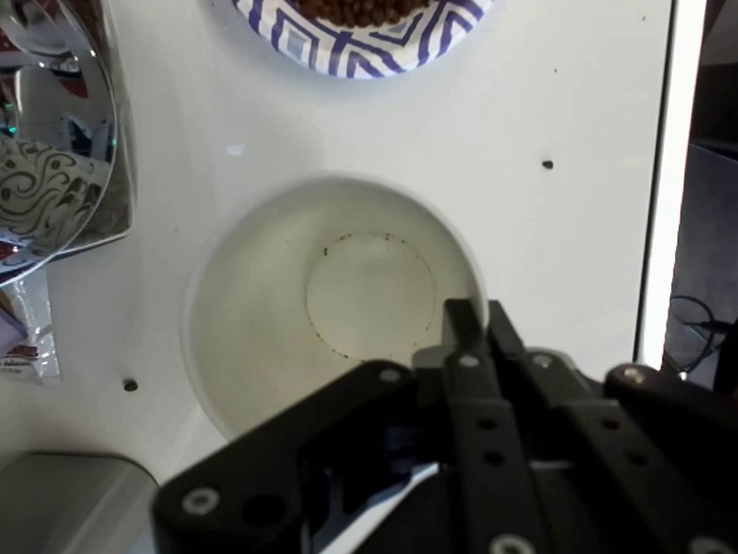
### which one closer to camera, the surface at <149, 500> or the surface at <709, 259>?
the surface at <149, 500>

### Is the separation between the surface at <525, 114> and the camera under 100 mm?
no

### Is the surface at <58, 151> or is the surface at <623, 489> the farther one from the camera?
the surface at <58, 151>

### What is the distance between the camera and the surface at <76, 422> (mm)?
402 mm

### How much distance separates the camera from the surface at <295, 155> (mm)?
336 mm

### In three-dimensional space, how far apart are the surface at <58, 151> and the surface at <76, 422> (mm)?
257 mm

